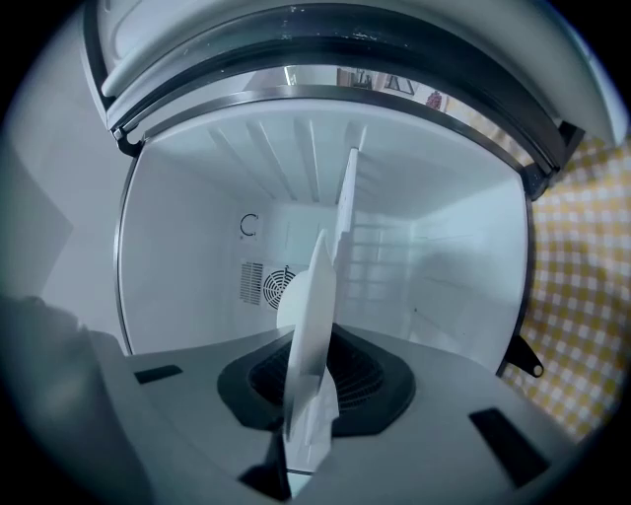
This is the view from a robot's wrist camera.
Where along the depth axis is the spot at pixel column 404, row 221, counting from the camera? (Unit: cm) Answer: About 26.4 cm
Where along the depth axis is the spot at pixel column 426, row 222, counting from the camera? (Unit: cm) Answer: About 23.0 cm
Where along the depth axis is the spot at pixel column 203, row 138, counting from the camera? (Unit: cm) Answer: About 10.2 cm
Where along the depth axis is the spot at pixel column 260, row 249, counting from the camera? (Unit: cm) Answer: About 29.0 cm
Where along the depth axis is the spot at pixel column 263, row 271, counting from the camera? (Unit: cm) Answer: About 28.9 cm
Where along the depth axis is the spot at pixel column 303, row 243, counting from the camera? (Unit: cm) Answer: About 28.3 cm
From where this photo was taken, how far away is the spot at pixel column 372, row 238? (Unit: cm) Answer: About 27.4 cm
